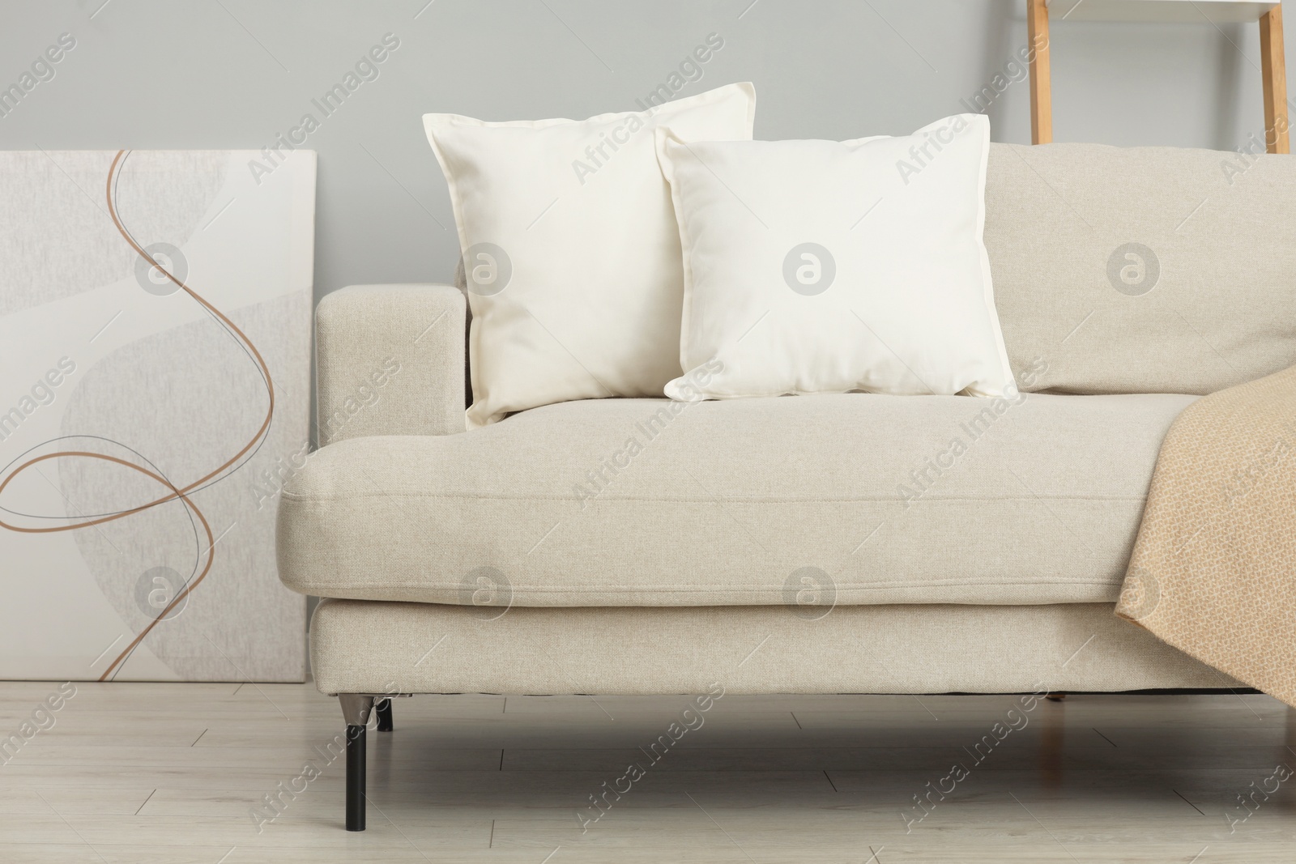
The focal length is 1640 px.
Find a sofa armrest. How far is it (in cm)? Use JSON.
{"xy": [390, 362], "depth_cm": 224.5}
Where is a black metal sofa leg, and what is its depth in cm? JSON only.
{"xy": [355, 755], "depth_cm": 208.1}
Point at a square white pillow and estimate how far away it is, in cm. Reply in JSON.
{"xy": [836, 265], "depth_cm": 237.0}
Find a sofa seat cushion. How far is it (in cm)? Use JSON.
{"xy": [739, 504], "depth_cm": 200.6}
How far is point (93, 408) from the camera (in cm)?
293.9
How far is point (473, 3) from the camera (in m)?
3.074
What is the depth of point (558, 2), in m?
3.086
